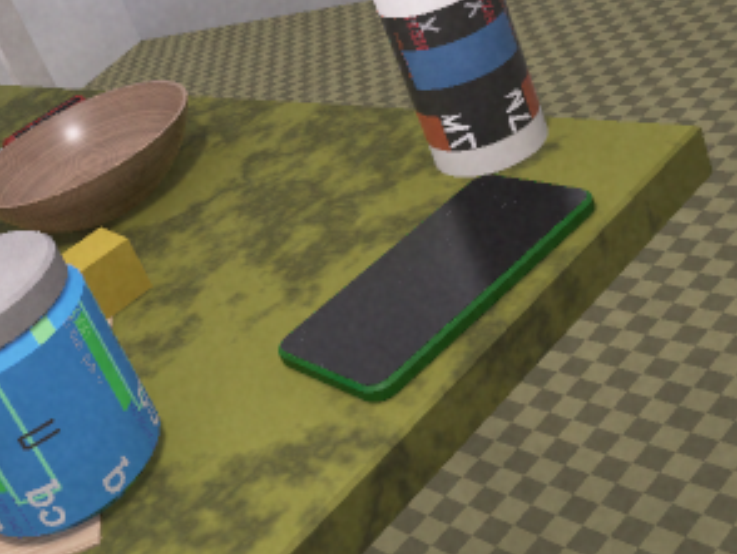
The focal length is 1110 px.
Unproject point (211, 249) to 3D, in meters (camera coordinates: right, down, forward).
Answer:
(-0.083, -0.014, 0.585)

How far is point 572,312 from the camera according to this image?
0.476 m

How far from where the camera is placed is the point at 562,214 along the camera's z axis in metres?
0.482

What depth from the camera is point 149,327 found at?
21.26 inches

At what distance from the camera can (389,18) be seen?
0.518m

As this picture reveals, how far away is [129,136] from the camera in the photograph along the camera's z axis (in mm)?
726

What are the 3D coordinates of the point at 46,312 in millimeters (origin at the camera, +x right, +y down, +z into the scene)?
(-118, 13, 398)

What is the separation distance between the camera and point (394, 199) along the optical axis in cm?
56.1

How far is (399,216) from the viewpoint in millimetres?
545

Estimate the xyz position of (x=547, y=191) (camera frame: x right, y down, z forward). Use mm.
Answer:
(78, -38, 501)

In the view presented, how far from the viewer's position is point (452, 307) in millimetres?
453

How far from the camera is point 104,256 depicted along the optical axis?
1.800 ft
